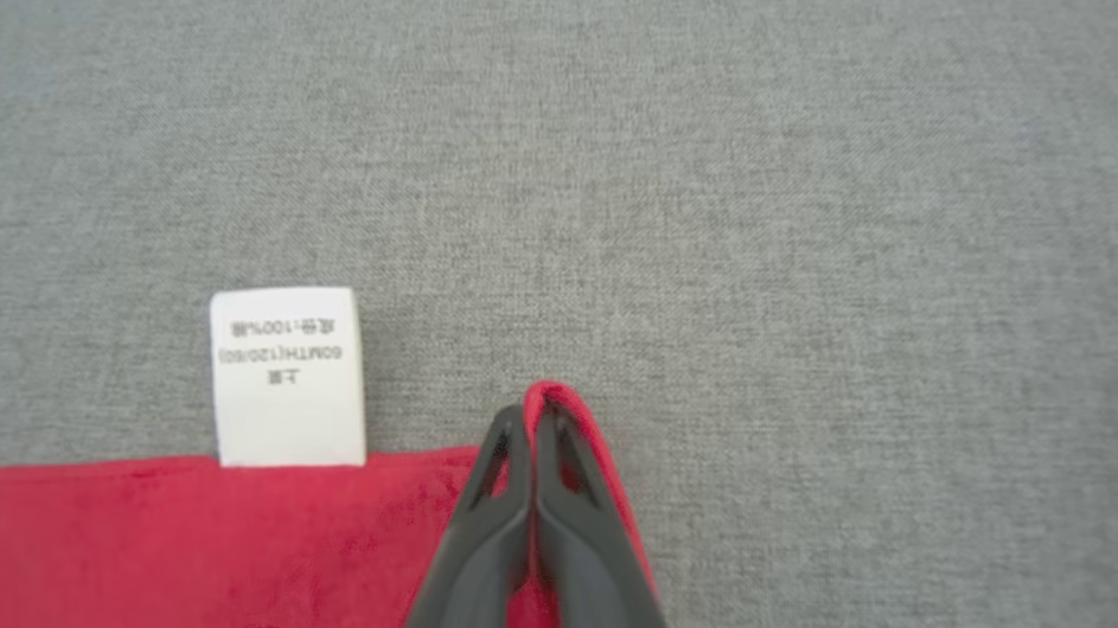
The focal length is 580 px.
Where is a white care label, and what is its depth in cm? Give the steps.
Pixel: (287, 348)
Edge pixels: (283, 288), (292, 464)
Apparent size = sqrt((292 - 283)**2 + (464 - 288)**2) = 176 px
Real size ~ 3.2 cm
Distance = focal length * real size / apparent size = 580 * 3.2 / 176 = 10.5 cm
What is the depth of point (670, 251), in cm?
12.1
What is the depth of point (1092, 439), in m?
0.106
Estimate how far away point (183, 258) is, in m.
0.127
